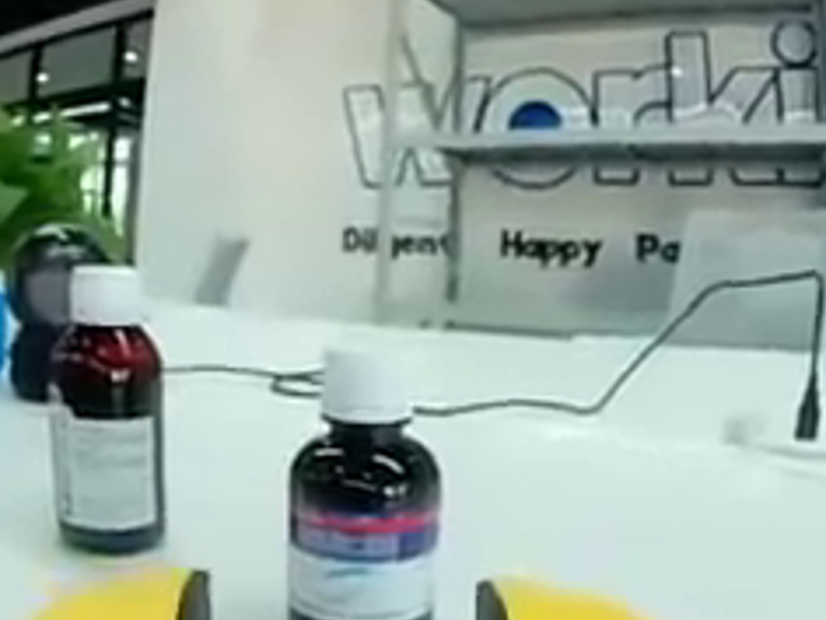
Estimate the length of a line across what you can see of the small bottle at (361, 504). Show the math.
Real size ~ 4.3 cm
Edges: (290, 502), (437, 507)
Apparent size = sqrt((437 - 290)**2 + (507 - 502)**2) = 147 px
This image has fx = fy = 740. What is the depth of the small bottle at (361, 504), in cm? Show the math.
Distance = focal length * real size / apparent size = 740 * 4.3 / 147 = 21.6 cm
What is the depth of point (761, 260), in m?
1.74
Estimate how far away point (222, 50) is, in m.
3.29
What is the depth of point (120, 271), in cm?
28.3
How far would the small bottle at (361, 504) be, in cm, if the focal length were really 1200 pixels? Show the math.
Distance = focal length * real size / apparent size = 1200 * 4.3 / 147 = 35.1 cm
